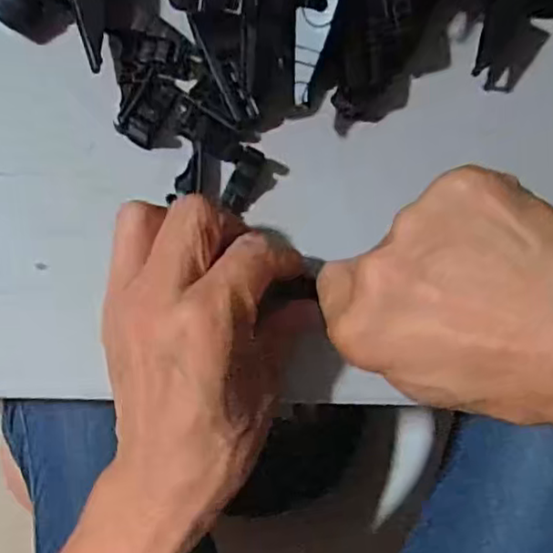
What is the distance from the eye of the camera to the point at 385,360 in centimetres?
21.2

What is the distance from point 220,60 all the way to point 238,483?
178mm

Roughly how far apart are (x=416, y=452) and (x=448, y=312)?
473mm

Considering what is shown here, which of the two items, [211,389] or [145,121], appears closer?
[211,389]

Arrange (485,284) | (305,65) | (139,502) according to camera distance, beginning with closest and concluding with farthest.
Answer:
(485,284), (139,502), (305,65)

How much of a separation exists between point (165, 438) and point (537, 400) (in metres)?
0.129

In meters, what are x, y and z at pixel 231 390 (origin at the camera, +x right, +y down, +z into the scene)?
(-0.016, 0.041, 0.224)

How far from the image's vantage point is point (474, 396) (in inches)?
8.23

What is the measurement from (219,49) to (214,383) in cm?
14.8

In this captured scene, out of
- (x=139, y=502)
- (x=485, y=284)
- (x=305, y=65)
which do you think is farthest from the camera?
(x=305, y=65)

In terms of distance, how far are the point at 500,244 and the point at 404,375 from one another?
0.170 ft

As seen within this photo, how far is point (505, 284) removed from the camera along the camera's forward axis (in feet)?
0.659

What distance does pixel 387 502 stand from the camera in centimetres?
63.9

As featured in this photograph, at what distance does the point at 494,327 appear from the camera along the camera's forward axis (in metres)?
0.201

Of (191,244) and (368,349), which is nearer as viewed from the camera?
(368,349)

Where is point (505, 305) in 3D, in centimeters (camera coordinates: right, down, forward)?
(7.1, 1.0, 20.0)

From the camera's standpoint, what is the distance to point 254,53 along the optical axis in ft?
0.921

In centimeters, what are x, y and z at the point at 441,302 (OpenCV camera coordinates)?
(5.3, 0.9, 20.6)

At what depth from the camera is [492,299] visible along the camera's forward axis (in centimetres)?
20.1

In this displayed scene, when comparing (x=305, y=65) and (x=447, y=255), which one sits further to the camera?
(x=305, y=65)

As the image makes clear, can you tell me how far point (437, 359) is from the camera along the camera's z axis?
20.7 centimetres

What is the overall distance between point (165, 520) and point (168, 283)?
0.091m

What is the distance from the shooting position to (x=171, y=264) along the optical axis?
22.8 centimetres
